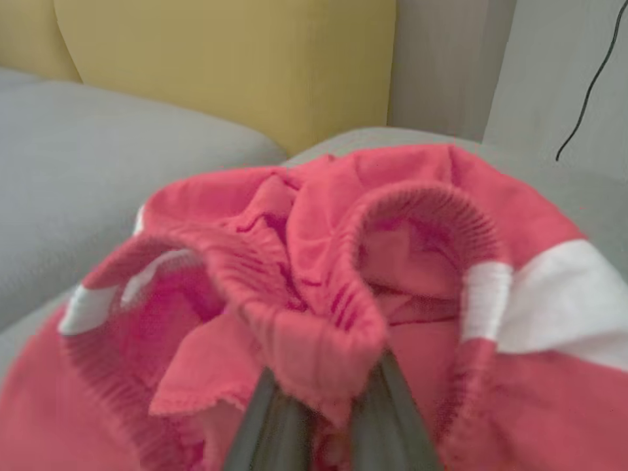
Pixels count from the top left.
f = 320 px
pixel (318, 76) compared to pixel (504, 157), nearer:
pixel (504, 157)
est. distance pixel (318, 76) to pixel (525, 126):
642 millimetres
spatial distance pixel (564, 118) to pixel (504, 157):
581 millimetres
